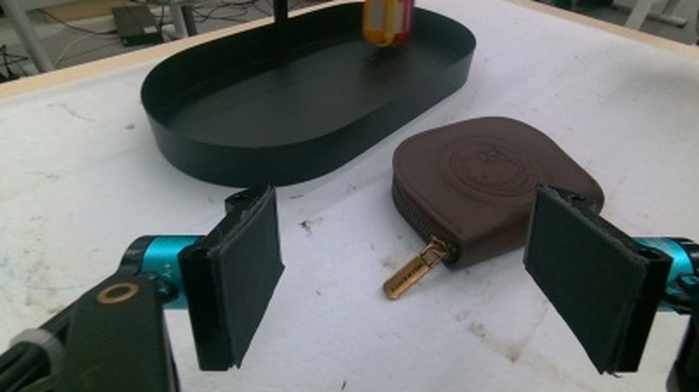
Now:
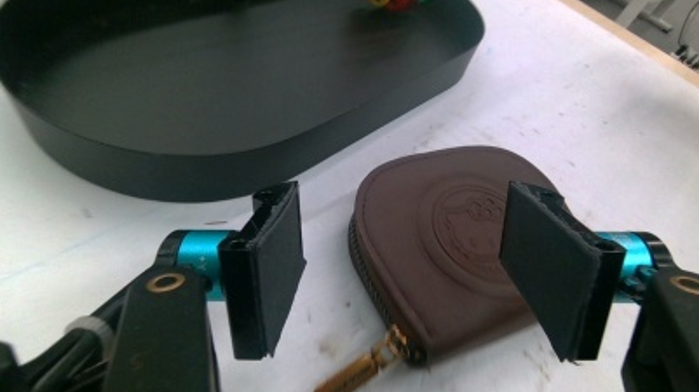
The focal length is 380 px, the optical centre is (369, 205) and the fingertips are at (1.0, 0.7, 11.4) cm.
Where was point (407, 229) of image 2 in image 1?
[432, 172]
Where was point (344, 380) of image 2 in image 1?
[404, 275]
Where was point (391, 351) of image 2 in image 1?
[435, 253]
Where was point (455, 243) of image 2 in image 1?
[470, 177]
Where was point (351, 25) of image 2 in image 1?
[365, 62]
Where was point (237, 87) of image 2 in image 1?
[292, 114]
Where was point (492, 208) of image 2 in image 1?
[497, 154]
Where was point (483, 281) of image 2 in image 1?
[496, 196]
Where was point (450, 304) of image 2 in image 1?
[472, 213]
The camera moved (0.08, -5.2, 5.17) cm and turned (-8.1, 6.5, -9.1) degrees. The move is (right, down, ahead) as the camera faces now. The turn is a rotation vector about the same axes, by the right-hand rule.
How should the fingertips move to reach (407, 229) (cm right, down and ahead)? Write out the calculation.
In image 1: (432, 172)
Lens distortion: small
With the camera's turn undone = (432, 172) rotated by (8.1, -6.5, 9.1) degrees = (398, 125)
Disparity in y = 125 - 229 = -104 px
Pixels from centre = 125 - 205 = -80 px
Depth = (focal length · move down - pixels from centre · move ahead) / disparity = (380 · (-5.2) - (-80) · 5.17) / (-104) = (-1976 - (-413.6)) / (-104) = -1562.4 / (-104) = 15.0 cm
Right of the camera = (x - centre x) · depth / focal length = (407 - 369) · 15.0 / 380 = 1.5 cm
Down from the camera = (y - centre y) · depth / focal length = (229 - 205) · 15.0 / 380 = 0.9 cm
Offset = (right, down, depth) - fingertips = (1.5, 0.9, 15.0) - (1.0, 0.7, 11.4) = (0.5, 0.2, 3.6) cm
Between the fingers? no
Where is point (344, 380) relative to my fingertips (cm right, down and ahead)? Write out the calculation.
In image 1: (404, 275)
Lens distortion: small
With the camera's turn undone = (404, 275) rotated by (8.1, -6.5, 9.1) degrees = (354, 222)
Disparity in y = 222 - 380 = -158 px
Pixels from centre = 222 - 205 = 17 px
Depth = (focal length · move down - pixels from centre · move ahead) / disparity = (380 · (-5.2) - 17 · 5.17) / (-158) = (-1976 - 87.89) / (-158) = -2063.89 / (-158) = 13.1 cm
Right of the camera = (x - centre x) · depth / focal length = (344 - 369) · 13.1 / 380 = -0.9 cm
Down from the camera = (y - centre y) · depth / focal length = (380 - 205) · 13.1 / 380 = 6.0 cm
Offset = (right, down, depth) - fingertips = (-0.9, 6.0, 13.1) - (1.0, 0.7, 11.4) = (-1.9, 5.3, 1.7) cm
Between the fingers? no
